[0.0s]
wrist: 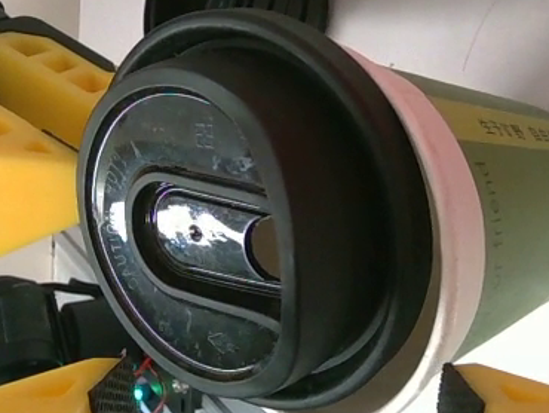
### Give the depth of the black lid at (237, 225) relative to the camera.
103 mm.

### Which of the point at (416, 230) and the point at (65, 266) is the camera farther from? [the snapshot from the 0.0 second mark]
The point at (65, 266).

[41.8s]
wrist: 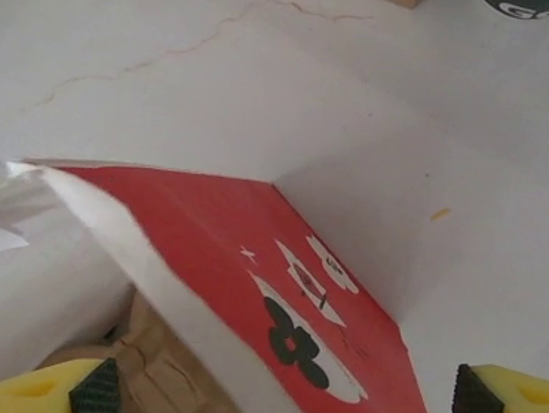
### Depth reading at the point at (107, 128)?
352 mm.

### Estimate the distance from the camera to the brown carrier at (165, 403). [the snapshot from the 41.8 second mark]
299 mm.

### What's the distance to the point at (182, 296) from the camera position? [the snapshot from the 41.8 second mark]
81 mm.

